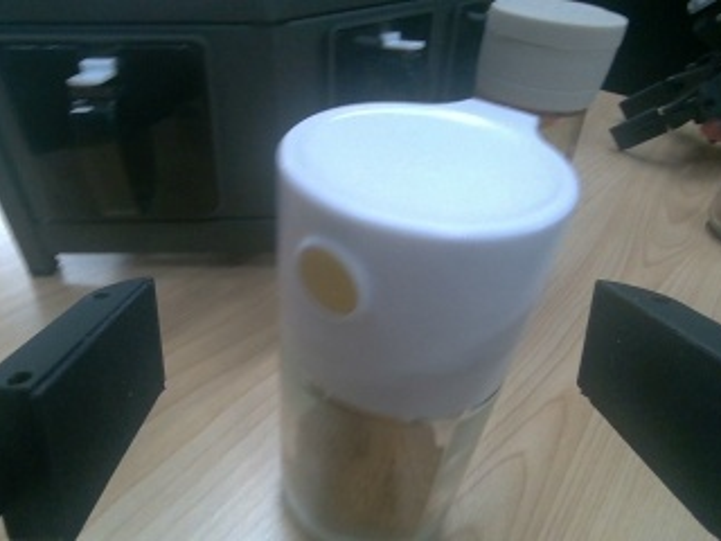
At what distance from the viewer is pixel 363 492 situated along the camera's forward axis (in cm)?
13.4

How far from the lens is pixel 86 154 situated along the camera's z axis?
0.656 feet

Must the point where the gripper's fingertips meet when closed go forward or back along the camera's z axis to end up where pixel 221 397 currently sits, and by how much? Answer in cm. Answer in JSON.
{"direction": "forward", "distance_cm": 7.4}

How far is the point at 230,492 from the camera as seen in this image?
15.8cm

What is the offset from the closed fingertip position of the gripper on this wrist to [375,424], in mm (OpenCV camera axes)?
(1, 29, 4)

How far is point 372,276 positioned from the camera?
9.5cm

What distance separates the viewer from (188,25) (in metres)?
0.194

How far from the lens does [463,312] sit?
0.326 ft

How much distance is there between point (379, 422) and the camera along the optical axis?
11.7 cm

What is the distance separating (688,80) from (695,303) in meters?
0.246

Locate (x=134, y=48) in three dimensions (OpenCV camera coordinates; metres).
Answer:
(-0.093, -0.091, 0.195)

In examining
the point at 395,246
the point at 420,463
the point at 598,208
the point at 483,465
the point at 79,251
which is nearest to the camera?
the point at 395,246

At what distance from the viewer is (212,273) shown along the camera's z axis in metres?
0.251

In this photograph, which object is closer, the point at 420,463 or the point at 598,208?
the point at 420,463

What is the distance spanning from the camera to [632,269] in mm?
296

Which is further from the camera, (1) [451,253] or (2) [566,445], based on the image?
(2) [566,445]

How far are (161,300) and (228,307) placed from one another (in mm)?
33

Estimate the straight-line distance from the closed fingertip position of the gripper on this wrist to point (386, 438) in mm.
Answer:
34

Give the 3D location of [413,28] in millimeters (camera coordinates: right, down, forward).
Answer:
(28, -130, 265)

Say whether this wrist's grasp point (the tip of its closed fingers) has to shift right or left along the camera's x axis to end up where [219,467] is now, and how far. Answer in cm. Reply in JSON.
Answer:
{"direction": "left", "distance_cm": 5.1}

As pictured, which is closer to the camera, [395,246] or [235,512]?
[395,246]

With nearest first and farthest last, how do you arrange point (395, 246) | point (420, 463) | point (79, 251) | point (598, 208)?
point (395, 246), point (420, 463), point (79, 251), point (598, 208)

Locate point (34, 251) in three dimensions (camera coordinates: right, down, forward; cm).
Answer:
(-16.5, -1.0, 23.7)

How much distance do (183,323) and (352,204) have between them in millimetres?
154

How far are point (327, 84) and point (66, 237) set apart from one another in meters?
0.153

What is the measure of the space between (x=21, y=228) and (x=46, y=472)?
0.216 m

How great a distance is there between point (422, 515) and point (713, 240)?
30.1 centimetres
